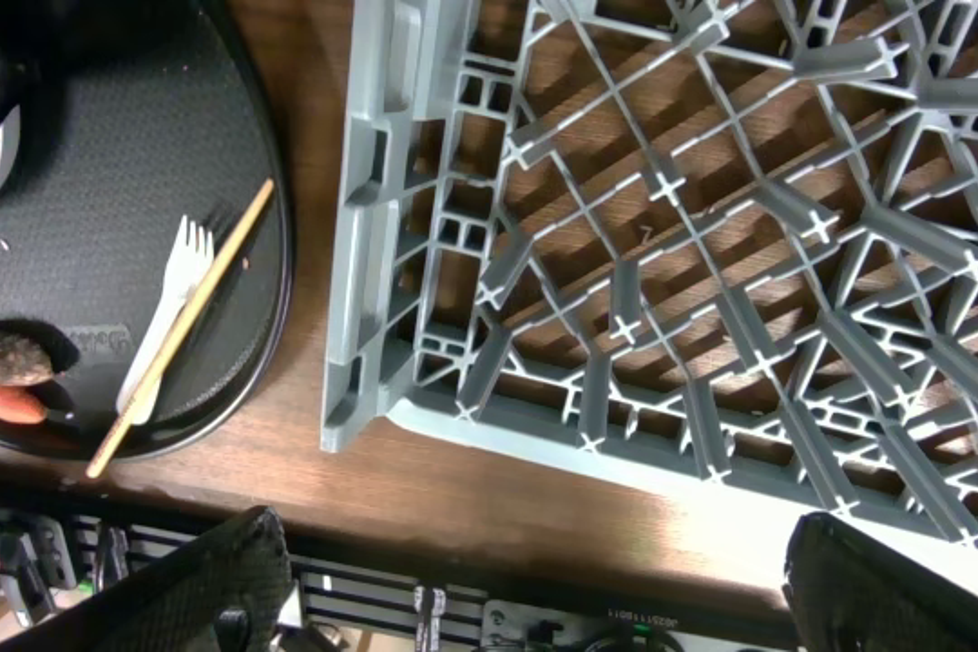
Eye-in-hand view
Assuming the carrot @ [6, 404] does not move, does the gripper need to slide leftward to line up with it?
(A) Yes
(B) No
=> A
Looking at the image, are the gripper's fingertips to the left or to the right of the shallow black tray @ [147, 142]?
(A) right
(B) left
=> A
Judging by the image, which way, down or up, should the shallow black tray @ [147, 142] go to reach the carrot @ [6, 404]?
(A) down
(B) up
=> A
